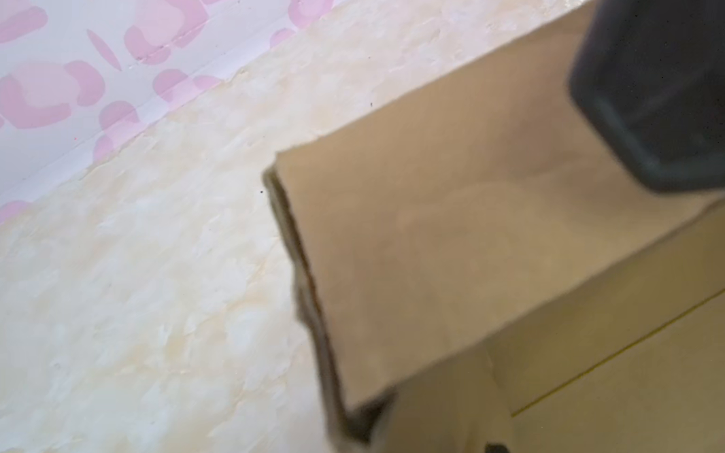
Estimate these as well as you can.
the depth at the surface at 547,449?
16.6cm
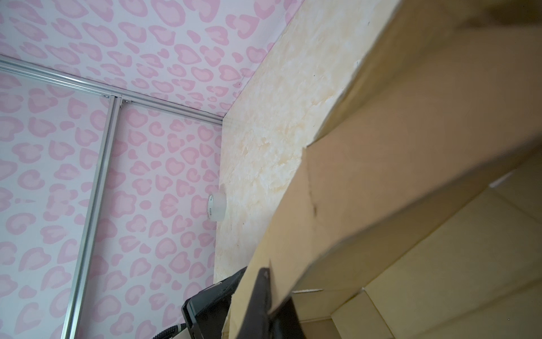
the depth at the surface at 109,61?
59.1cm
